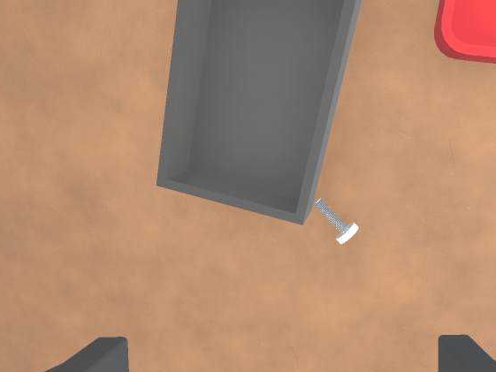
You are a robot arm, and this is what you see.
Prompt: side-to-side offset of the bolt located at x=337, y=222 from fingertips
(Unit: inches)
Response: Best guess: 1.1 inches to the right.

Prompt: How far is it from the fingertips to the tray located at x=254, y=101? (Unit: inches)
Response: The fingertips are 8.8 inches from the tray located at x=254, y=101.

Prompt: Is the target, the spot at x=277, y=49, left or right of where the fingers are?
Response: Pretty sure it's left.

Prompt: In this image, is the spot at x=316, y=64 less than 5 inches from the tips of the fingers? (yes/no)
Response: No.

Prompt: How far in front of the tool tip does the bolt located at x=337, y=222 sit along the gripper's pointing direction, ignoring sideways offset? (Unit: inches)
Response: That'd be 7.2 inches.

